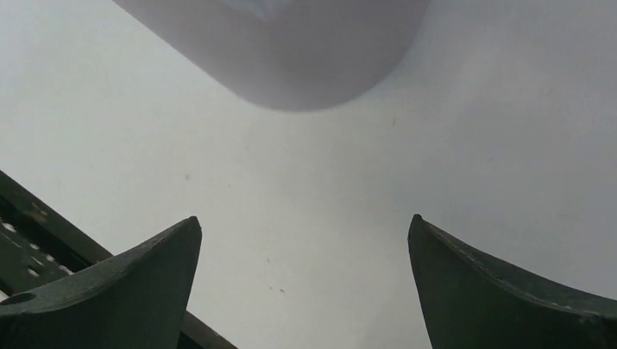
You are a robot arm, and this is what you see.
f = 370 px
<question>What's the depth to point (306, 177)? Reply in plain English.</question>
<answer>Looks like 28.9 centimetres.</answer>
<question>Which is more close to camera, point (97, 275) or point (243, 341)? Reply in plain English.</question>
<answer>Going with point (97, 275).</answer>
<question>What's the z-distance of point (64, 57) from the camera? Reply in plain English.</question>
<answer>The camera is 33.0 centimetres from point (64, 57).</answer>
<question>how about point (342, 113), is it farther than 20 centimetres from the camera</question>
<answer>Yes.</answer>
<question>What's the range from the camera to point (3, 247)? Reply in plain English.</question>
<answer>Approximately 31.2 centimetres.</answer>
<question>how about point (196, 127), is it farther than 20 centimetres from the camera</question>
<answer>Yes.</answer>
